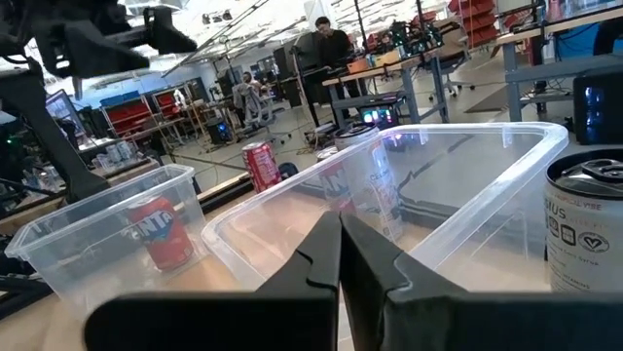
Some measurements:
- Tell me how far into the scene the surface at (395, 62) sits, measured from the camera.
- 3160 mm
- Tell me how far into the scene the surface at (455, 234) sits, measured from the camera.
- 161 mm
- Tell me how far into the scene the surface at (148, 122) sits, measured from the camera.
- 5132 mm
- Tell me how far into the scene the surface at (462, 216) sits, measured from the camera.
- 168 mm
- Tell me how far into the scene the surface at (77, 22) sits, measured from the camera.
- 329 mm
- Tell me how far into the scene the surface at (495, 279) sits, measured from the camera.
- 308 mm
